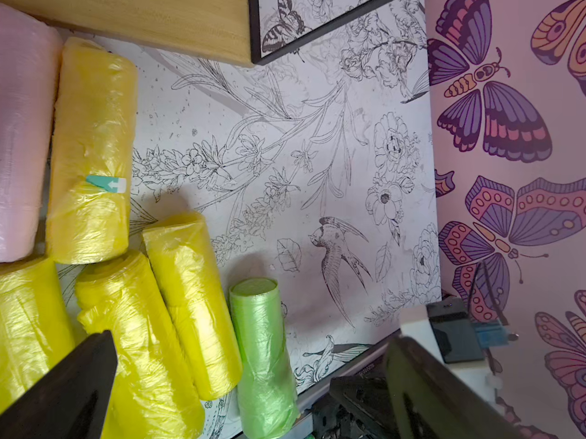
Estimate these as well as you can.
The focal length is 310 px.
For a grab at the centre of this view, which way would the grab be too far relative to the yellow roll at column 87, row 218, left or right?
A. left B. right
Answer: B
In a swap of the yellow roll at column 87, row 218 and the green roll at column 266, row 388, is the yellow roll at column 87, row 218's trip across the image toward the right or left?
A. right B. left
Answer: A
